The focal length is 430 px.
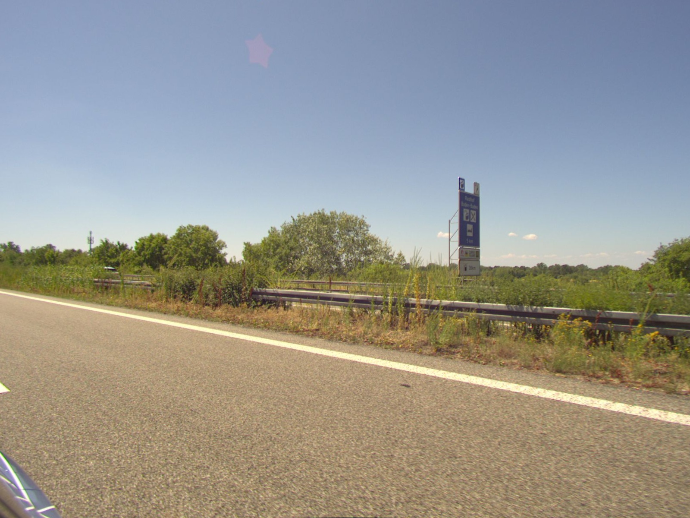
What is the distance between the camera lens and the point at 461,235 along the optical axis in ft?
95.7

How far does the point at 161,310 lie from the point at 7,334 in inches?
179

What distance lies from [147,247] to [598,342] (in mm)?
74783

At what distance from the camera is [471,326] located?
749 centimetres

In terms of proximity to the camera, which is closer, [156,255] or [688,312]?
[688,312]

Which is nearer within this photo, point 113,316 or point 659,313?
point 659,313

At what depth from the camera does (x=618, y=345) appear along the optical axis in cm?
662

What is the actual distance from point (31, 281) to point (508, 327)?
2957 centimetres

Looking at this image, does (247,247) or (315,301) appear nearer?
(315,301)

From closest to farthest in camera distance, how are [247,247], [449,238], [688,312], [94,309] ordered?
1. [688,312]
2. [94,309]
3. [449,238]
4. [247,247]

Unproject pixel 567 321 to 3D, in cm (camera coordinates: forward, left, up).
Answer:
(691, -360, -98)

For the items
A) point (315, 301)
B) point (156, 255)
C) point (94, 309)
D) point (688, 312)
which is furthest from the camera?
point (156, 255)

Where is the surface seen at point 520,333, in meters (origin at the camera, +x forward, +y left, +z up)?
(7.99, -3.28, -1.34)

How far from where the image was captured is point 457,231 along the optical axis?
2982 centimetres

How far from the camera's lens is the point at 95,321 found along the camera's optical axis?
1179cm

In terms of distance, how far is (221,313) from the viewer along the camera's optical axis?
40.3ft

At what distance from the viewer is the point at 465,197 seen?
29.6m

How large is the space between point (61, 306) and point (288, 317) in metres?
10.4

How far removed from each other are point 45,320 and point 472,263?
82.5ft

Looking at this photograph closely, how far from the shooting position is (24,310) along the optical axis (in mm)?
14800

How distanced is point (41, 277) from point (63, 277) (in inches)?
81.8

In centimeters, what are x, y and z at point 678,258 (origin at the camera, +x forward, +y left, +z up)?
(2626, -2061, 3)

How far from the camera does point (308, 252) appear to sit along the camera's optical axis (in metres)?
58.1
